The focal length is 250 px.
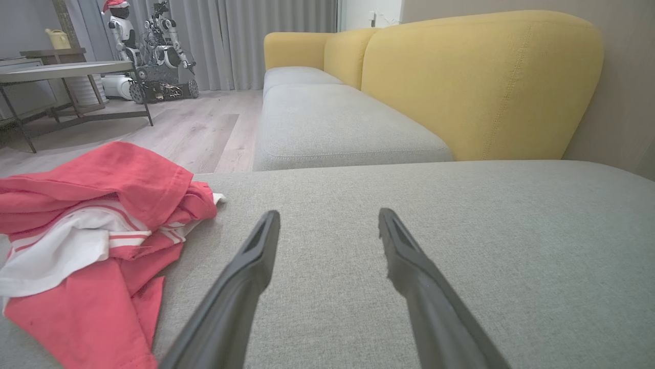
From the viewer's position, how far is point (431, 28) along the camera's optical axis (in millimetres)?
888

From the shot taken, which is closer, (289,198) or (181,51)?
(289,198)

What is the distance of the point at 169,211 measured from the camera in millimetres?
247

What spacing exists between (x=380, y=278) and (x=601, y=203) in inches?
15.74

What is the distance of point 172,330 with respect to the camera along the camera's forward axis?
0.655 feet

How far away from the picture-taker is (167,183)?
0.828 feet

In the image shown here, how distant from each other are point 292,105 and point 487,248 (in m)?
0.840

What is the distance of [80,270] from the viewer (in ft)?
0.653

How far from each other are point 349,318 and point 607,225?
0.379 metres

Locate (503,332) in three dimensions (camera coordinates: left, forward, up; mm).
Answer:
(-146, 202, -114)

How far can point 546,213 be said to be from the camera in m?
0.334

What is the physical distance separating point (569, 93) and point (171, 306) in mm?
916

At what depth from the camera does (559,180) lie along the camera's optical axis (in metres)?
0.432

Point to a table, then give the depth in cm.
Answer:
(66,72), 137.6 cm

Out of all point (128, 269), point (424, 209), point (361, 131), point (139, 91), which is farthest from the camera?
point (139, 91)

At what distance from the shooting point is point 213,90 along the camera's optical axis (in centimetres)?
333.5

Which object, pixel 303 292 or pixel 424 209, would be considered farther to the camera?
pixel 424 209

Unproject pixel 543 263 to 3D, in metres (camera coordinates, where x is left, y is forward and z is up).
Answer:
(-0.231, 0.260, -0.073)
